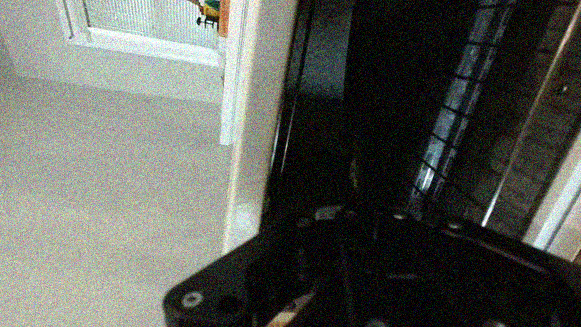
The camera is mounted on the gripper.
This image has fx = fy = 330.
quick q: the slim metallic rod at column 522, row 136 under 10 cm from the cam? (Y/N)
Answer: N
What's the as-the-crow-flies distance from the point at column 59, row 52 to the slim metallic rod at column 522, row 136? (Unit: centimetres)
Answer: 248.7
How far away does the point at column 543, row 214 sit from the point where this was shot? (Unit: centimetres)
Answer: 17.8
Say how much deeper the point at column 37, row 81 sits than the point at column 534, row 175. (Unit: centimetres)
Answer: 191.2
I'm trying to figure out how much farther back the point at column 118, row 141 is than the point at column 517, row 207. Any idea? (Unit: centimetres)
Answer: 168.9
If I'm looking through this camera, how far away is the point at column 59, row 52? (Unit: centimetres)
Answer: 202.7
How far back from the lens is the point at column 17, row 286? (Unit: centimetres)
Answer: 134.6
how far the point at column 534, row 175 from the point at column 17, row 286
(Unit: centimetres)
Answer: 177.0
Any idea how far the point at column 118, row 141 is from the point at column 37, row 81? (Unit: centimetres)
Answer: 76.7
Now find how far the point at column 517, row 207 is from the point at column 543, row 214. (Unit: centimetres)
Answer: 3.9
